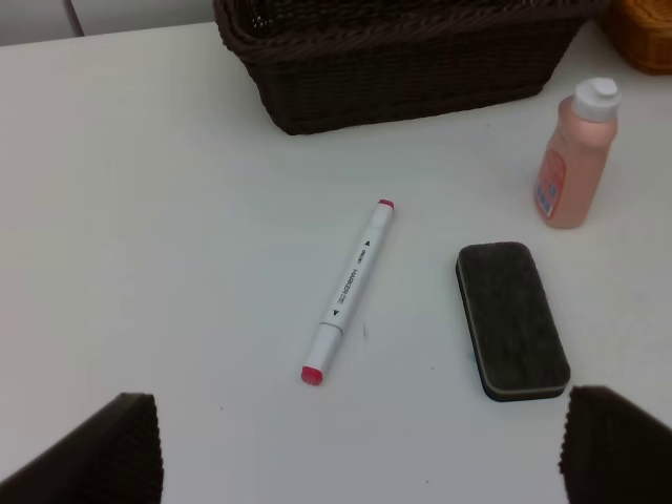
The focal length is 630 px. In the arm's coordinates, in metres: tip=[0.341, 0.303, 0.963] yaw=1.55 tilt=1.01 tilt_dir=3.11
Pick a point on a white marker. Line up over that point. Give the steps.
White marker: pixel (349, 293)
Spot straight below the gripper: below the picture
Offset right in the picture ≈ 0.006 m
Offset up in the picture ≈ 0.189 m
Picture right, in the arm's axes = (cos(yaw), sin(yaw)) = (cos(1.55), sin(1.55)) = (0.021, 1.000)
Picture up, in the arm's axes = (-sin(yaw), cos(yaw)) = (-1.000, 0.021)
Move = offset right × picture right + offset up × picture up = 0.006 × (0.021, 1.000) + 0.189 × (-1.000, 0.021) = (-0.189, 0.010) m
New position = tip + move = (0.341, 0.303) + (-0.189, 0.010) = (0.152, 0.313) m
Distance to move = √((-0.189)² + 0.010²) = 0.189 m
Lined up to begin with (within 0.02 m)? 0.189 ≥ 0.02, so no
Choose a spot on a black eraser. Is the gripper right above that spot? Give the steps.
Black eraser: pixel (511, 320)
Spot straight below the gripper: below the picture
Offset right in the picture ≈ 0.114 m
Offset up in the picture ≈ 0.160 m
Picture right, in the arm's axes = (cos(yaw), sin(yaw)) = (cos(1.55), sin(1.55)) = (0.021, 1.000)
Picture up, in the arm's axes = (-sin(yaw), cos(yaw)) = (-1.000, 0.021)
Move = offset right × picture right + offset up × picture up = 0.114 × (0.021, 1.000) + 0.160 × (-1.000, 0.021) = (-0.158, 0.117) m
New position = tip + move = (0.341, 0.303) + (-0.158, 0.117) = (0.183, 0.420) m
Distance to move = √((-0.158)² + 0.117²) = 0.197 m
Lined up (within 0.02 m)? 0.197 ≥ 0.02, so no
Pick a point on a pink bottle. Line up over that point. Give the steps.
Pink bottle: pixel (574, 158)
Spot straight below the gripper: below the picture
Offset right in the picture ≈ 0.157 m
Offset up in the picture ≈ 0.253 m
Picture right, in the arm's axes = (cos(yaw), sin(yaw)) = (cos(1.55), sin(1.55)) = (0.021, 1.000)
Picture up, in the arm's axes = (-sin(yaw), cos(yaw)) = (-1.000, 0.021)
Move = offset right × picture right + offset up × picture up = 0.157 × (0.021, 1.000) + 0.253 × (-1.000, 0.021) = (-0.250, 0.162) m
New position = tip + move = (0.341, 0.303) + (-0.250, 0.162) = (0.091, 0.465) m
Distance to move = √((-0.250)² + 0.162²) = 0.298 m
Lined up to begin with (within 0.02 m)? 0.298 ≥ 0.02, so no
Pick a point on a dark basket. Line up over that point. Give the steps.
Dark basket: pixel (410, 63)
Spot straight below the gripper: below the picture
Offset right in the picture ≈ 0.054 m
Offset up in the picture ≈ 0.365 m
Picture right, in the arm's axes = (cos(yaw), sin(yaw)) = (cos(1.55), sin(1.55)) = (0.021, 1.000)
Picture up, in the arm's axes = (-sin(yaw), cos(yaw)) = (-1.000, 0.021)
Move = offset right × picture right + offset up × picture up = 0.054 × (0.021, 1.000) + 0.365 × (-1.000, 0.021) = (-0.364, 0.062) m
New position = tip + move = (0.341, 0.303) + (-0.364, 0.062) = (-0.023, 0.365) m
Distance to move = √((-0.364)² + 0.062²) = 0.369 m
Lined up to begin with (within 0.02 m)? 0.369 ≥ 0.02, so no
